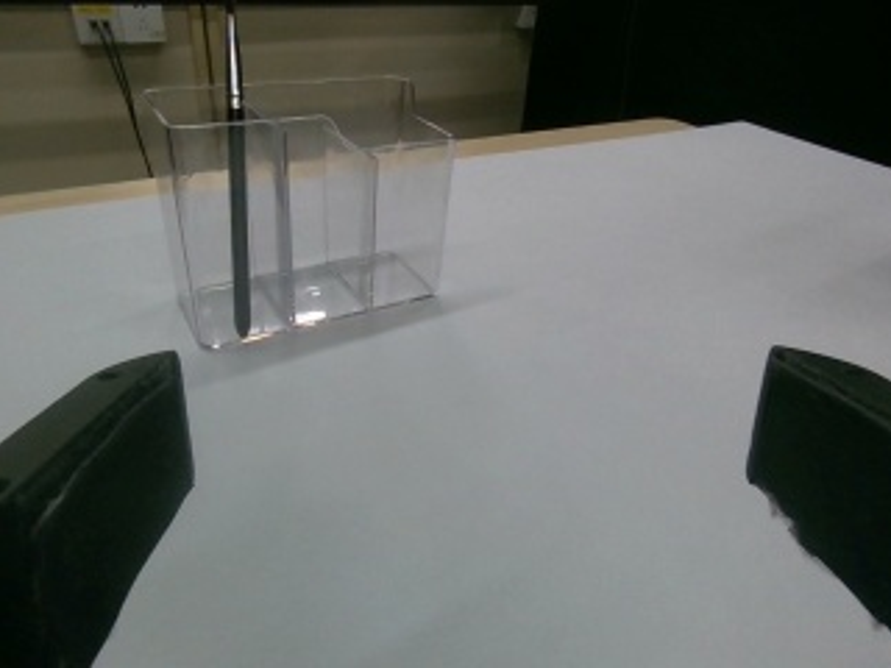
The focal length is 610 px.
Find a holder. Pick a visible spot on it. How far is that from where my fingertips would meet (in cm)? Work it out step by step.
Where the fingertips would meet: pixel (461, 374), depth ≈ 11.4 cm
Holder: pixel (349, 160), depth ≈ 25.7 cm
Forward = object depth − fingertip depth = 25.7 − 11.4 = 14.3 cm
Right of the fingertips ≈ -3.6 cm
Down from the fingertips ≈ -8.2 cm
Straight-line distance = √(forward² + right² + down²) = √(14.3² + (-3.6)² + (-8.2)²) = 16.9 cm
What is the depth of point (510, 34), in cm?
174.9
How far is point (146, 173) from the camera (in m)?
1.400
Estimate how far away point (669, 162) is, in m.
0.547
